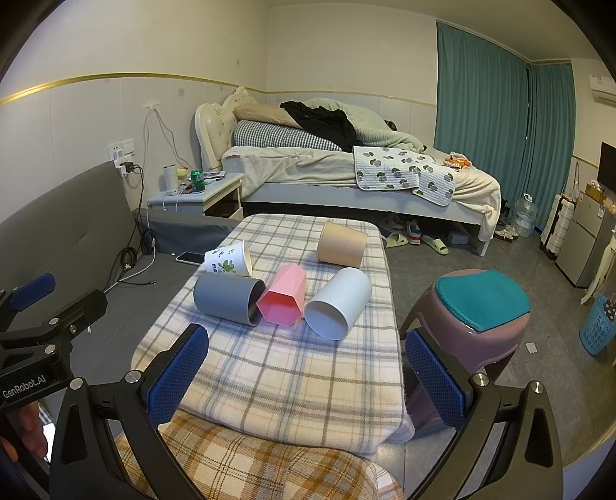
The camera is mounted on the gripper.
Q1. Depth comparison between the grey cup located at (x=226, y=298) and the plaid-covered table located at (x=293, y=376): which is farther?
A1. grey cup

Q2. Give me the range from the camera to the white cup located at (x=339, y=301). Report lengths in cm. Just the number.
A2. 30.8

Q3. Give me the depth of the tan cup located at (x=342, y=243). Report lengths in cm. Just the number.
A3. 44.9

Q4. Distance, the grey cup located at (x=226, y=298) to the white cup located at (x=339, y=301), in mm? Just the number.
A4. 158

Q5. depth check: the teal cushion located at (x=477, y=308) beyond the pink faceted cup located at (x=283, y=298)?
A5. Yes.

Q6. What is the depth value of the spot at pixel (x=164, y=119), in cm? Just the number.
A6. 100.9

